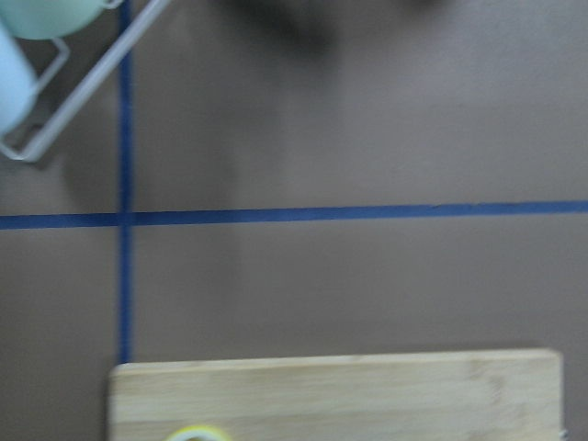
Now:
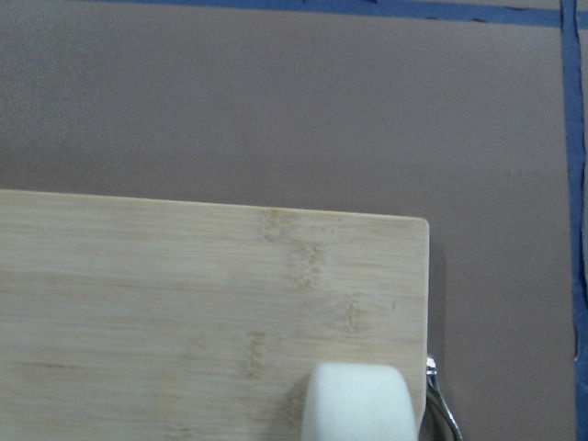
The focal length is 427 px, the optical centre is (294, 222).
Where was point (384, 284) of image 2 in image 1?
[538, 396]
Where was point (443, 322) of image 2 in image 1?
[563, 406]
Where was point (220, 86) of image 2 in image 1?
[422, 274]
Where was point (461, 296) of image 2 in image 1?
[572, 390]
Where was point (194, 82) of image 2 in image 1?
[406, 273]
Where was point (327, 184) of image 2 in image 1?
[493, 331]
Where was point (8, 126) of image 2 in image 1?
[294, 313]
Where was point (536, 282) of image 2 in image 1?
out of view
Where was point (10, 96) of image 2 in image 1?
[291, 292]
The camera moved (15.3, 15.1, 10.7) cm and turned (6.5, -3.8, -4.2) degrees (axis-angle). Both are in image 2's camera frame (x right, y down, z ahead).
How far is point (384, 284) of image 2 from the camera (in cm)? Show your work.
Same point in image 1: (538, 396)
Lens distortion: small
Corrected for the turn = (538, 396) rotated by (-6.5, 3.8, 4.2) degrees = (576, 485)
Parallax in y = 485 - 284 = 201 px
Pixels from centre = 485 - 222 = 263 px
Depth = (focal length * move down - pixels from centre * move ahead) / parallax = (427 * 15.1 - 263 * 10.7) / 201 = (6447.7 - 2814.1) / 201 = 3633.6 / 201 = 18.1 cm
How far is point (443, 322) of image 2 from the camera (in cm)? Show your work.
Same point in image 1: (563, 406)
Lens distortion: small
Corrected for the turn = (563, 406) rotated by (-6.5, 3.8, 4.2) degrees = (605, 500)
Parallax in y = 500 - 322 = 178 px
Pixels from centre = 500 - 222 = 278 px
Depth = (focal length * move down - pixels from centre * move ahead) / parallax = (427 * 15.1 - 278 * 10.7) / 178 = (6447.7 - 2974.6) / 178 = 3473.1 / 178 = 19.5 cm
